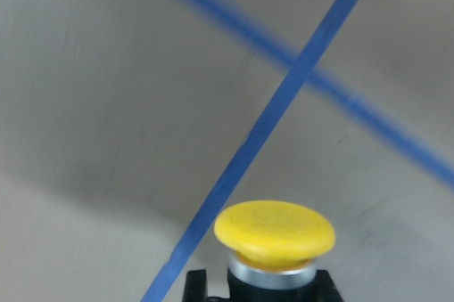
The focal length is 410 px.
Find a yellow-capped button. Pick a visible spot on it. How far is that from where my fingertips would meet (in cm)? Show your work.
Where the fingertips would meet: at (256, 295), depth ≈ 16.0 cm
Yellow-capped button: at (274, 236), depth ≈ 12.6 cm
Ahead = object depth - fingertip depth = 12.6 - 16.0 = -3.4 cm
Right of the fingertips ≈ 0.3 cm
Down from the fingertips ≈ -3.0 cm
Straight-line distance = √(ahead² + right² + down²) = √((-3.4)² + 0.3² + (-3.0)²) = 4.5 cm
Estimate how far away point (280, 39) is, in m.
0.21
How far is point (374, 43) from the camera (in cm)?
21.8
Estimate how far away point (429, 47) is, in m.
0.22
